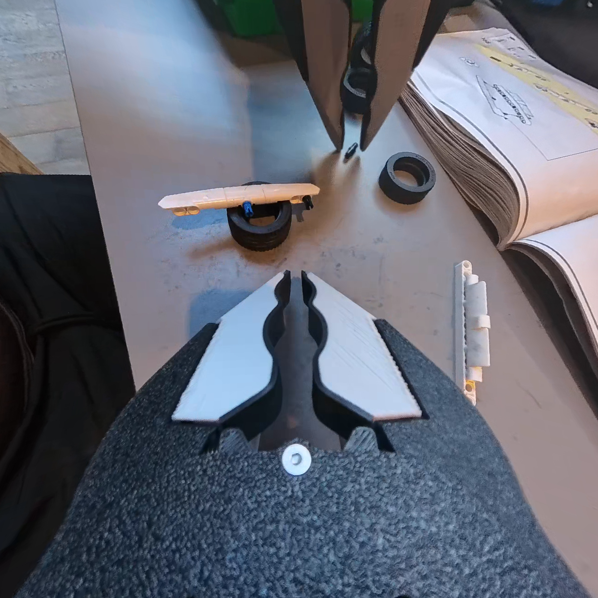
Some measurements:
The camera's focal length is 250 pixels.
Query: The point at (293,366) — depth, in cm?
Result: about 15.6 cm
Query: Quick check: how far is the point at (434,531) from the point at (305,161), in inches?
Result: about 9.0 in
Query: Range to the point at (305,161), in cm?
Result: about 21.1 cm
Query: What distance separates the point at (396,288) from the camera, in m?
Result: about 0.182 m
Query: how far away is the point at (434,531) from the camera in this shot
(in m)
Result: about 0.042 m
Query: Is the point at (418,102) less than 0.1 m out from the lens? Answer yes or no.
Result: no
